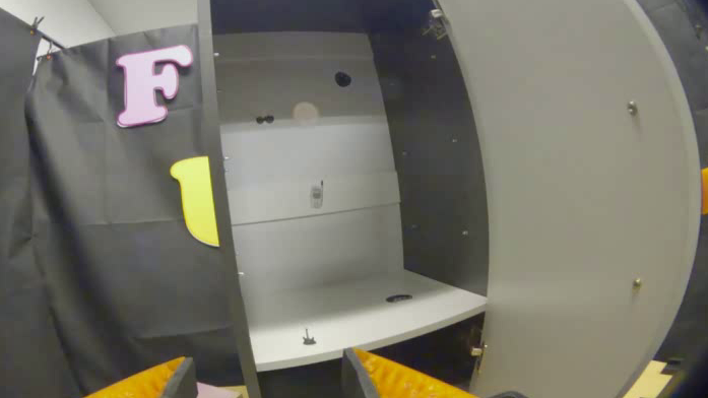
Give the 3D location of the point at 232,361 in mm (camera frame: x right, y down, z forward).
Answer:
(-340, 591, 852)

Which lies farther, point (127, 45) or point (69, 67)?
point (127, 45)

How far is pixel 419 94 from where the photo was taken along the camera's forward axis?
0.620 meters

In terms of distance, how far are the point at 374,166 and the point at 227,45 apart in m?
0.433

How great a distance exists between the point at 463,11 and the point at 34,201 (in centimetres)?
124.3

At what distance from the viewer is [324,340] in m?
0.410

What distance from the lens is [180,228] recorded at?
2.726 feet

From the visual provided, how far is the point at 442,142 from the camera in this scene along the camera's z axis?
58.5 centimetres

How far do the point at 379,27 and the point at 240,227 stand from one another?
1.920 ft

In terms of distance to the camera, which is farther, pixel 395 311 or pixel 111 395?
pixel 395 311

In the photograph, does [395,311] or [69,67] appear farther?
[69,67]

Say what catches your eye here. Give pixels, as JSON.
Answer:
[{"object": "cabinet door", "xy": [563, 162]}]

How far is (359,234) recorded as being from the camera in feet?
2.296

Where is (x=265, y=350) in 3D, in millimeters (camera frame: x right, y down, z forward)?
(-103, 231, 379)

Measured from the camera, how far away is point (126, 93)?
0.846 metres

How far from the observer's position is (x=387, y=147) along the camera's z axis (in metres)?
0.724

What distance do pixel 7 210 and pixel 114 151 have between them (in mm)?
421

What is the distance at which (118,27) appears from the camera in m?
2.267
